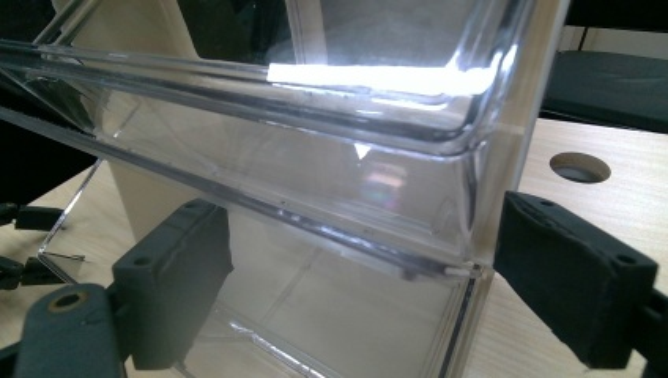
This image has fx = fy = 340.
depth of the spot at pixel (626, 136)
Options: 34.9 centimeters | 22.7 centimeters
34.9 centimeters

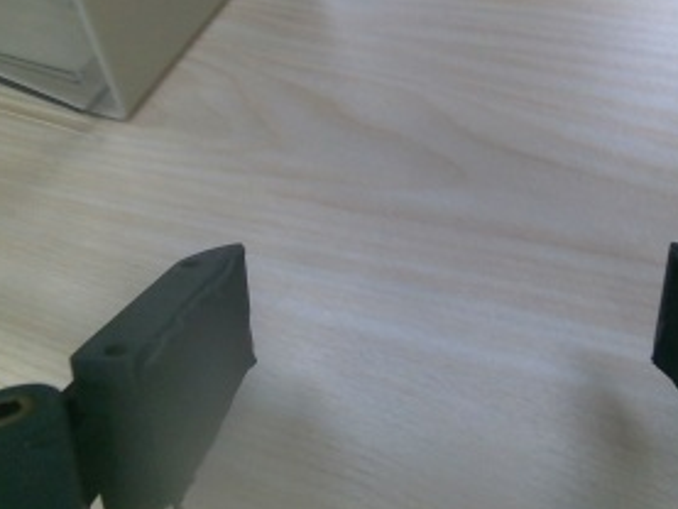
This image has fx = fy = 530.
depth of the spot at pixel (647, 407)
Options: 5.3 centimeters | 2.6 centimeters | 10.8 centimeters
10.8 centimeters

